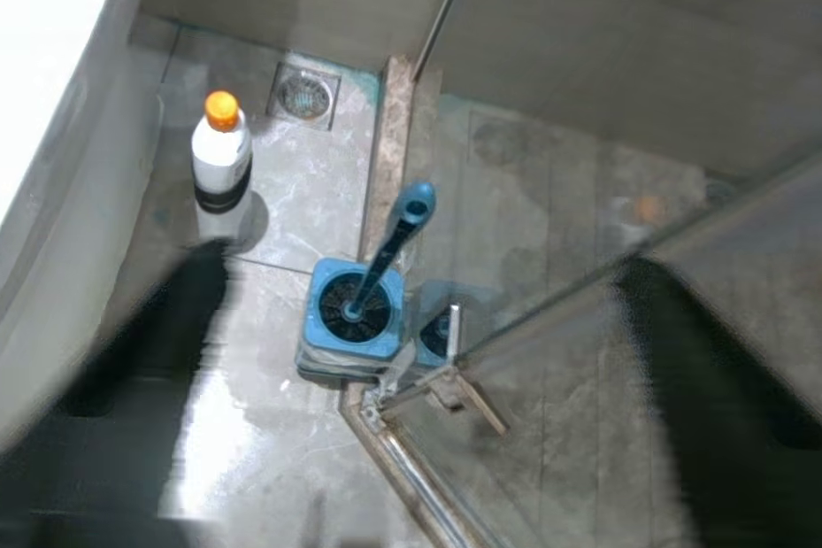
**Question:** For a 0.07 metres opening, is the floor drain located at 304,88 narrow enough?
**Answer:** No.

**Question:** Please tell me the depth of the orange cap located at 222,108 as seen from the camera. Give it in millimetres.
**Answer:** Roughly 529 millimetres.

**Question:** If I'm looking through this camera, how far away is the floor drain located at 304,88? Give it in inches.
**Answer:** Roughly 34.1 inches.

